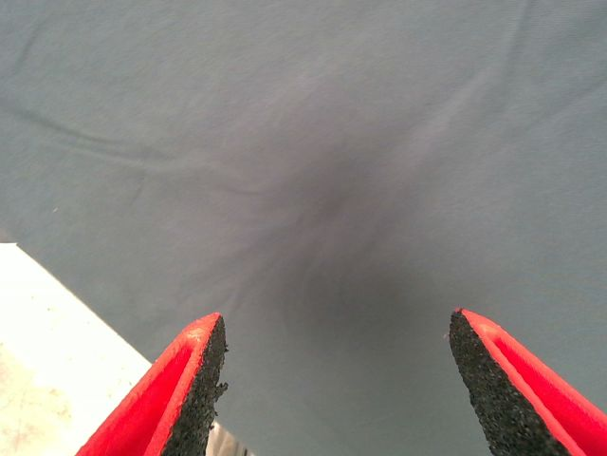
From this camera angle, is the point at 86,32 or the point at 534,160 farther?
the point at 534,160

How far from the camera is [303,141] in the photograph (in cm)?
18.3

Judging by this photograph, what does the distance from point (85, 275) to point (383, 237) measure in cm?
17.8

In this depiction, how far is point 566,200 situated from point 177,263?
220 millimetres

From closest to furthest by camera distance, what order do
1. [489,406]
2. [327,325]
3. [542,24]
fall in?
1. [489,406]
2. [542,24]
3. [327,325]

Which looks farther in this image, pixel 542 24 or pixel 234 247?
pixel 234 247

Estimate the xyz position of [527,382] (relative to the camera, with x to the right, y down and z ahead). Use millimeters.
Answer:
(45, 30, 73)

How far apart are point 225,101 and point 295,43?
4.2 cm

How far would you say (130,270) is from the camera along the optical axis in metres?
0.217

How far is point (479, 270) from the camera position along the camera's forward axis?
21.4cm

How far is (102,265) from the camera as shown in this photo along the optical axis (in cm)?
21.6

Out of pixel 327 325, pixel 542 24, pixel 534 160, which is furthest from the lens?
pixel 327 325

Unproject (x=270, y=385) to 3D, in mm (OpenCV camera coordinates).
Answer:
(-24, 105, 256)

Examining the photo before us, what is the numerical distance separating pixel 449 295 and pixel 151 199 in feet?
0.596

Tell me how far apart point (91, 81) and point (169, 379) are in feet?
0.522

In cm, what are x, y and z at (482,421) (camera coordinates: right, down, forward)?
(4.0, 4.2, 8.2)

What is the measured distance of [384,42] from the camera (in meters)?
0.163

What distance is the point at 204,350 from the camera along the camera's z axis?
0.081 metres

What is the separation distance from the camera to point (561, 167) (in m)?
0.187

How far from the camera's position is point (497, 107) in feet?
0.574

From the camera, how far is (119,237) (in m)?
0.208

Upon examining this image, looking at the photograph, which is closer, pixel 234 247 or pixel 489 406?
pixel 489 406
